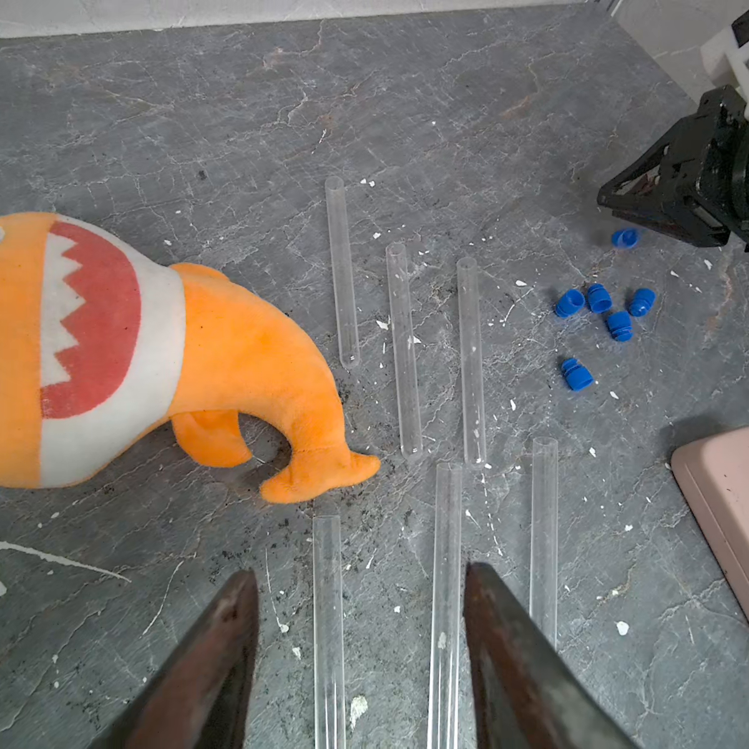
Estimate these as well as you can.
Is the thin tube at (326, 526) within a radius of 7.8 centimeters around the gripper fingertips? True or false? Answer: false
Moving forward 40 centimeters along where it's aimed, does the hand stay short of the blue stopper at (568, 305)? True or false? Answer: false
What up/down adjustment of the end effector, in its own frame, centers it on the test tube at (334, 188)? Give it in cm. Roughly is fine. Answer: Move 5 centimeters up.
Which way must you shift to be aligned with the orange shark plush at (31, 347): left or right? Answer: Looks like left.
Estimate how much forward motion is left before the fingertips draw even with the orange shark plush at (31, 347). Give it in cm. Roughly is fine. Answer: 9 centimeters from the fingertips.
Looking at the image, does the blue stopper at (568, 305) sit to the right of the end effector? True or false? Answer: true
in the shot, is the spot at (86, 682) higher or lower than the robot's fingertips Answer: The spot at (86, 682) is lower in the shot.
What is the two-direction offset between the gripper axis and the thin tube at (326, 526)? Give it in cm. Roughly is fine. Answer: It's 2 centimeters left and 10 centimeters down.
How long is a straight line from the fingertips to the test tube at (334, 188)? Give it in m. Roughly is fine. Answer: Close to 0.31 meters.
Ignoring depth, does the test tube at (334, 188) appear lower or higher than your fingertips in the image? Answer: In the image, the test tube at (334, 188) appears higher than the fingertips.
